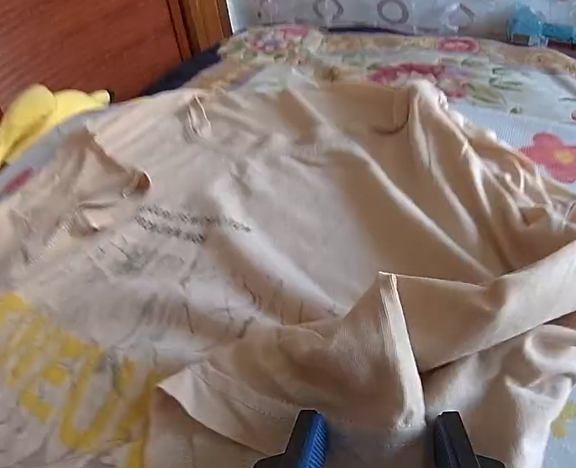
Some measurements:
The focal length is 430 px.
Give me the range from the camera to the point at [415, 450].
Answer:
9.4 cm
Would the point at [77, 186] be more than 20 cm from the camera in this shot? Yes or no?
Answer:
Yes
For the log: distance between the point at [524, 26] and the point at [49, 374]?
Answer:
186.7 cm
What is the distance between the camera and the point at [133, 456]?
Answer:
12.4 cm
